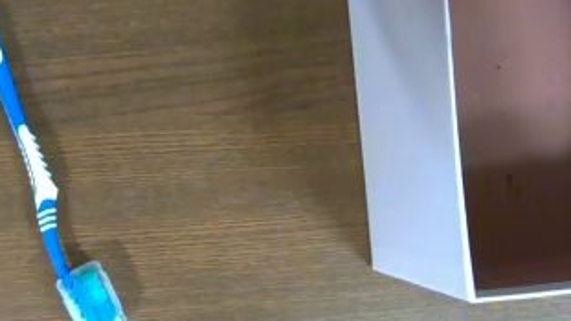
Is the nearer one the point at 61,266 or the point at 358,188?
the point at 61,266

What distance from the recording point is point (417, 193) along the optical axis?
0.262 meters

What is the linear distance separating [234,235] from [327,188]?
5.4cm

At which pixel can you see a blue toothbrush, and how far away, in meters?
[28, 156], 0.267 meters

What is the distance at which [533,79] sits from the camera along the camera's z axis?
1.129ft

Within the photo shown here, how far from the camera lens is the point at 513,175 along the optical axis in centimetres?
33.8

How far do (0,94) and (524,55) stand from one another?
26.9 centimetres

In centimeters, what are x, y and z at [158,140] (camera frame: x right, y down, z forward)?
(-6.4, -1.0, 29.5)

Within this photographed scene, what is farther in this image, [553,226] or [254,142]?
[553,226]

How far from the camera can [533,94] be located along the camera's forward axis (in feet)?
1.128

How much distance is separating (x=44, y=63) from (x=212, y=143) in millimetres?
91

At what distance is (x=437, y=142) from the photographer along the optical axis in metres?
0.243

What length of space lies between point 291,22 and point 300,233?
0.353 ft

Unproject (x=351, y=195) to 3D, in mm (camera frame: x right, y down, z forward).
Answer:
(33, 19, 318)

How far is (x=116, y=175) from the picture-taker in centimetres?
28.8

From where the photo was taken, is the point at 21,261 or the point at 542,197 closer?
the point at 21,261

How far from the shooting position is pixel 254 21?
12.20 inches

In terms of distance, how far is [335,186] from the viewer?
31.6 cm
